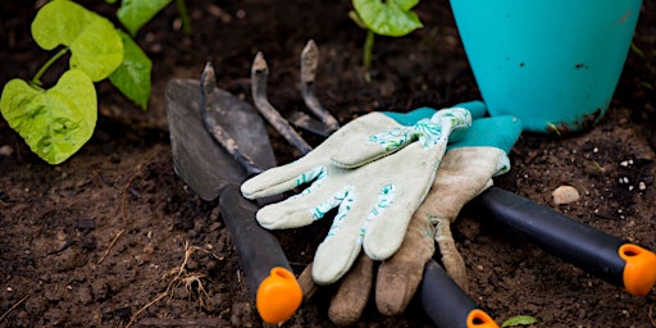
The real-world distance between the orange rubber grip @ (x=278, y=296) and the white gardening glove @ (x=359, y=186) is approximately sixteen centimetres.
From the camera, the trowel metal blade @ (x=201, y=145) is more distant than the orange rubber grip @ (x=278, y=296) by twenty-three centimetres.
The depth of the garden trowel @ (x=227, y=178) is one hundred thirteen centimetres.
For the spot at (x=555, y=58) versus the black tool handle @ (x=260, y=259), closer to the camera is the black tool handle @ (x=260, y=259).
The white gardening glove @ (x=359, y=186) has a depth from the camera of one hundred seven centimetres.
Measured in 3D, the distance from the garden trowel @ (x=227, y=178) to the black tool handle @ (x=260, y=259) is sixteen centimetres.
